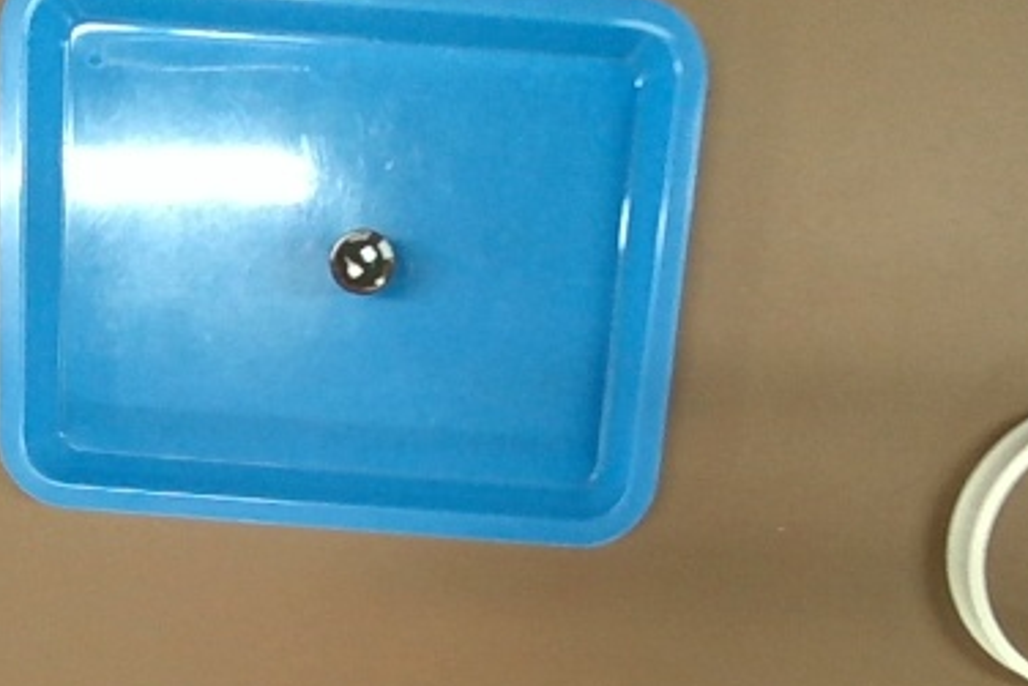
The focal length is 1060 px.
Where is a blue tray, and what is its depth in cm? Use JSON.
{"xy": [214, 359], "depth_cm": 55.0}
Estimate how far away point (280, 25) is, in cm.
50.8
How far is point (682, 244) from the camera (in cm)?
51.1
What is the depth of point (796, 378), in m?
0.549
